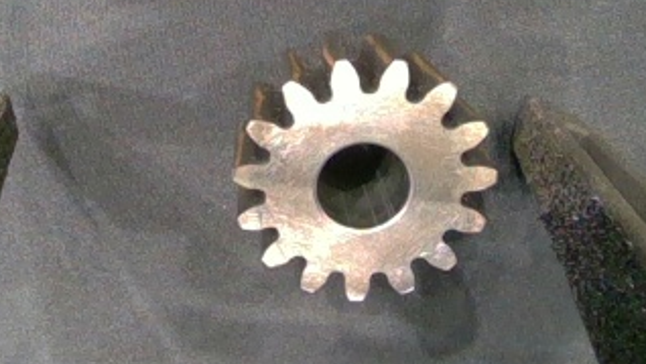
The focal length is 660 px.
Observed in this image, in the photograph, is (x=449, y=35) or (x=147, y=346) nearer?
(x=449, y=35)

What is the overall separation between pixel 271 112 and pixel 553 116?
0.050 metres

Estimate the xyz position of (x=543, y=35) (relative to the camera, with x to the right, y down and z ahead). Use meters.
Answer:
(0.040, -0.027, 0.129)

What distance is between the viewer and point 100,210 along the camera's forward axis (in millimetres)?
135

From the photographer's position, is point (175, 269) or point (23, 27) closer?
point (23, 27)

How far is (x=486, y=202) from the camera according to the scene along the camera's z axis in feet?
0.461

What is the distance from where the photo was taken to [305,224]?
115 millimetres

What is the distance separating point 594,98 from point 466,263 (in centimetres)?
4.1

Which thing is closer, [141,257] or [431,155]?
[431,155]

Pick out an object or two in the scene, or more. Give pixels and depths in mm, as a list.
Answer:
- smaller gear (366, 192): 122 mm

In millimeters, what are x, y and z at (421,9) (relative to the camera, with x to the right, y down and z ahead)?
(18, -32, 125)

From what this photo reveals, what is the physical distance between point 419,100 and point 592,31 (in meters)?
0.042

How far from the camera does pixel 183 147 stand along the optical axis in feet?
0.429

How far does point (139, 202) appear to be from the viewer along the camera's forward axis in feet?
0.442

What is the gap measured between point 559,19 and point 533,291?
2.25 inches

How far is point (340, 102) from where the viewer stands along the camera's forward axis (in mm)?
106

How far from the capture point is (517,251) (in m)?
0.146

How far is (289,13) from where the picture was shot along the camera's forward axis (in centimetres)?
12.3
